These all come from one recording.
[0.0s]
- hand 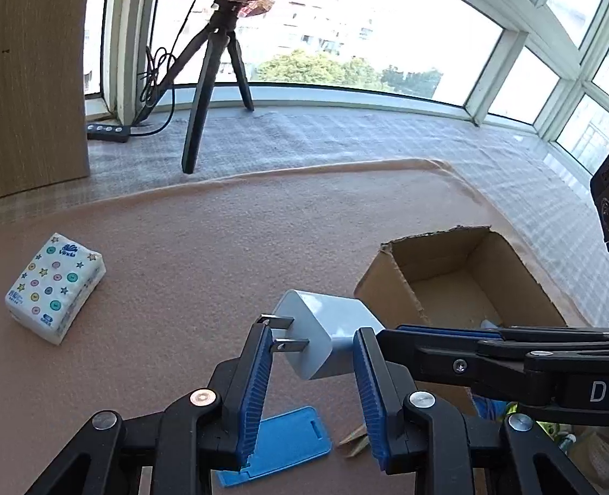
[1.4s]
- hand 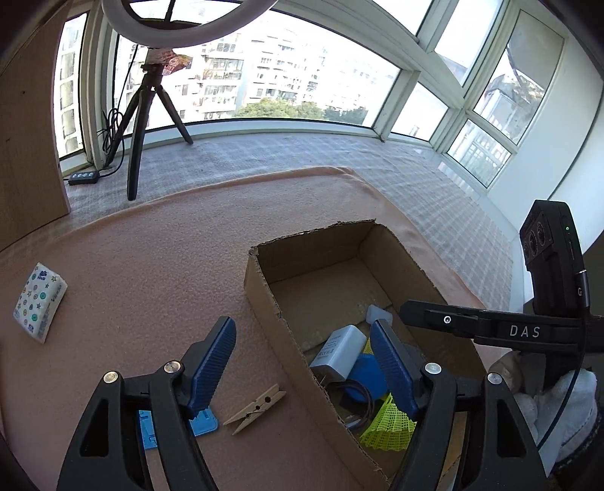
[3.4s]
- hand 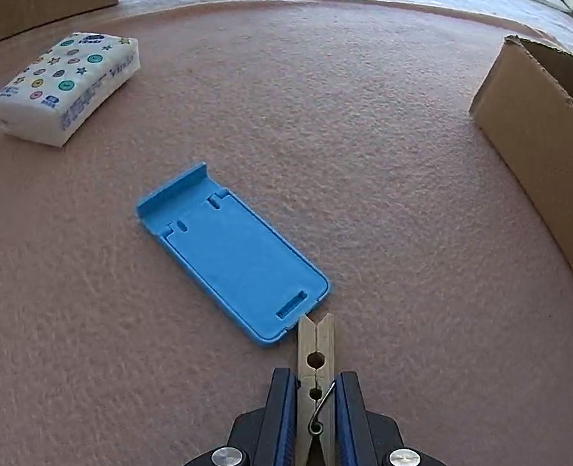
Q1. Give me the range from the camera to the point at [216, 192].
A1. Roughly 163 mm

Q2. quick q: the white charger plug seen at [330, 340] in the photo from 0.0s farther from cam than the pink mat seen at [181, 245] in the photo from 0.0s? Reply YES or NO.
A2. NO

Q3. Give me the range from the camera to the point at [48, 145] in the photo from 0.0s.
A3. Roughly 253 mm

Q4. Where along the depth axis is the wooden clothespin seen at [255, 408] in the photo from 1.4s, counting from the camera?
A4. Roughly 154 mm

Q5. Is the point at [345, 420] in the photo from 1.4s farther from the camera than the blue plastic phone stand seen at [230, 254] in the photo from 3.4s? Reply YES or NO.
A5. YES

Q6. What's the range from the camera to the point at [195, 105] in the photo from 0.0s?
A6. Roughly 328 mm

